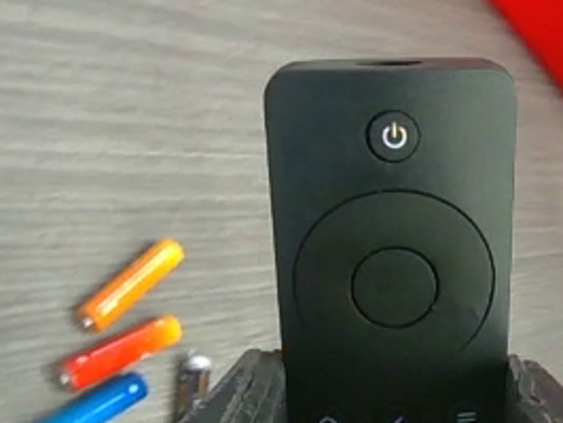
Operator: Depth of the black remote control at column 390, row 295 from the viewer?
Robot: The black remote control at column 390, row 295 sits about 134 millimetres away.
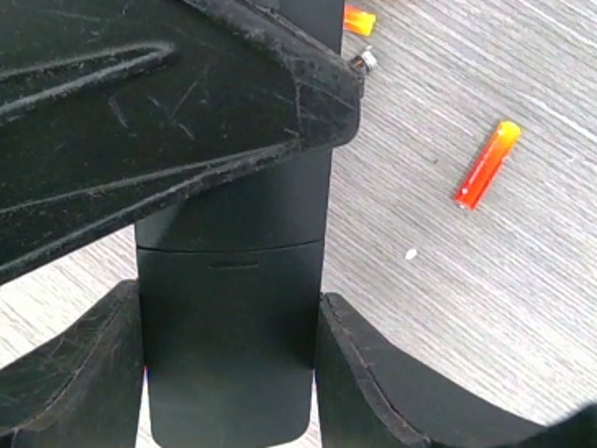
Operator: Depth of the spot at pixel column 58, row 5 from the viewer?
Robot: The spot at pixel column 58, row 5 sits about 81 millimetres away.
